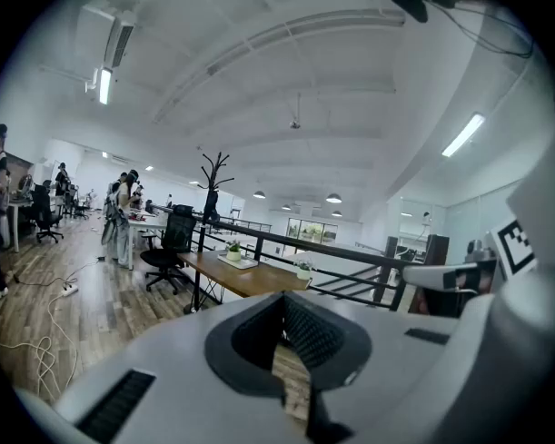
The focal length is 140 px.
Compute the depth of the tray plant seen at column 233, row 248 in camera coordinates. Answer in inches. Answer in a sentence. In camera coordinates, the tray plant seen at column 233, row 248 has a depth of 45.2 inches.
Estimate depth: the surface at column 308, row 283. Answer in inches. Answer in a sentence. The distance between the camera and the surface at column 308, row 283 comes out to 37.5 inches.
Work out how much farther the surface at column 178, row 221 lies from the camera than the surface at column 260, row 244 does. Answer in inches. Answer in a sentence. The distance from the camera to the surface at column 178, row 221 exceeds that to the surface at column 260, row 244 by 14.8 inches.
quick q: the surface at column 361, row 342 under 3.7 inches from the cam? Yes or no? Yes.
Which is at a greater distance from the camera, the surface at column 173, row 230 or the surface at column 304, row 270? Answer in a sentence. Comparing the surface at column 304, row 270 and the surface at column 173, row 230, the more distant object is the surface at column 173, row 230.
